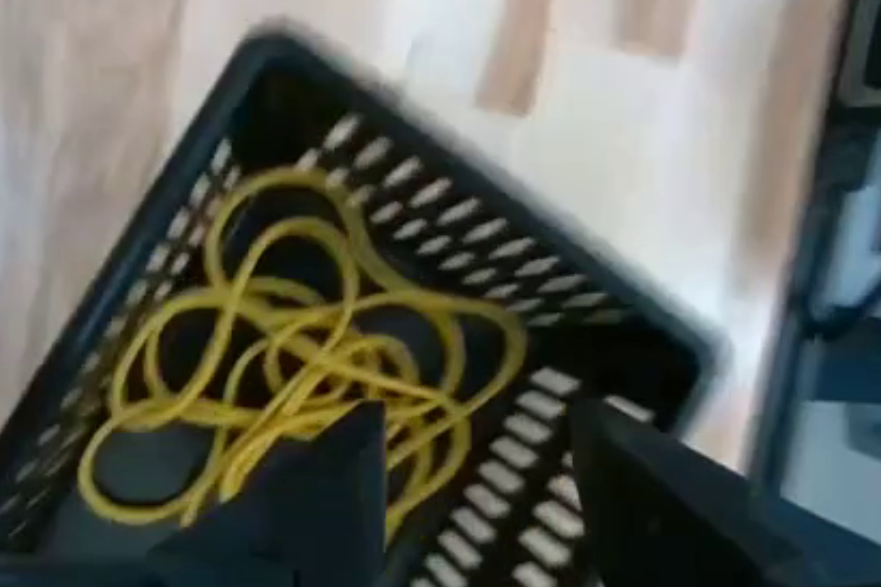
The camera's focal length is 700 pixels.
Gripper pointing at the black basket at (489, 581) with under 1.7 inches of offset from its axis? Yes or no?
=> No
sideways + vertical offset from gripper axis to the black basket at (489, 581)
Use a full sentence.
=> To center the black basket at (489, 581) on the tool axis, the gripper moves 0.5 centimetres to the right and 5.7 centimetres down.
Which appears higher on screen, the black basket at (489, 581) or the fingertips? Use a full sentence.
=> The fingertips are higher in the shot.
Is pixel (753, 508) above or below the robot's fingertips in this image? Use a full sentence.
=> Pixel (753, 508) appears below the robot's fingertips in the image.
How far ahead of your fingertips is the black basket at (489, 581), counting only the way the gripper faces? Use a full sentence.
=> The axial distance from the jaws to the black basket at (489, 581) is 3.2 centimetres.
